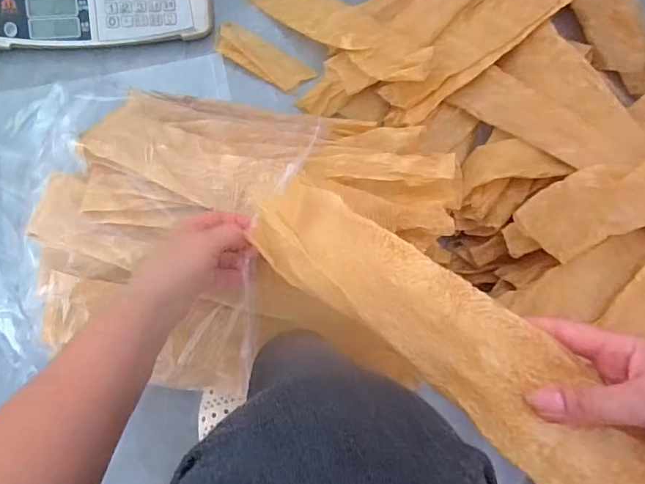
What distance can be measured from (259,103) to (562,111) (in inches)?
15.41

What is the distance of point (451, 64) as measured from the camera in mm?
685

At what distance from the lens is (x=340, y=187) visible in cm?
47.5

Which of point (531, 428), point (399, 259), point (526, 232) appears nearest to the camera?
point (531, 428)

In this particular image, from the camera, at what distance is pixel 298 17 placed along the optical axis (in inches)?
27.81

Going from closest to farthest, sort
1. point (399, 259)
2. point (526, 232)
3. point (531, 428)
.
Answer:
1. point (531, 428)
2. point (399, 259)
3. point (526, 232)

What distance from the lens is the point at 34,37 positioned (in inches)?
24.91

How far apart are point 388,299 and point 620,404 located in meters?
0.140

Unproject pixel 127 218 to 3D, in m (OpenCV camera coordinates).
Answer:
(-0.198, -0.024, 0.476)

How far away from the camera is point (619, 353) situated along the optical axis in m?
0.356

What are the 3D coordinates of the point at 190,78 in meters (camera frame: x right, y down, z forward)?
(-0.194, -0.241, 0.680)

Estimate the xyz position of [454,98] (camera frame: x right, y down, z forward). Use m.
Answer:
(0.179, -0.203, 0.704)

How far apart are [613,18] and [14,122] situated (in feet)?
2.881

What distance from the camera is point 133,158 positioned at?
0.478 metres

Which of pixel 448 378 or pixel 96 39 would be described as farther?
pixel 96 39

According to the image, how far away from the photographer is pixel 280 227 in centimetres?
42.0

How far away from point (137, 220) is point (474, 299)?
0.314 m

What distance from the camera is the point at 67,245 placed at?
46.7 centimetres

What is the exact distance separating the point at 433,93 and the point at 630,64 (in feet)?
0.953

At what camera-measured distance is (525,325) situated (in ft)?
1.207

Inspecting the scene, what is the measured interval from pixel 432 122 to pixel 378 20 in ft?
0.562

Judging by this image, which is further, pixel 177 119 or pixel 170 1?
pixel 170 1

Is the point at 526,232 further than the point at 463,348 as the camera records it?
Yes
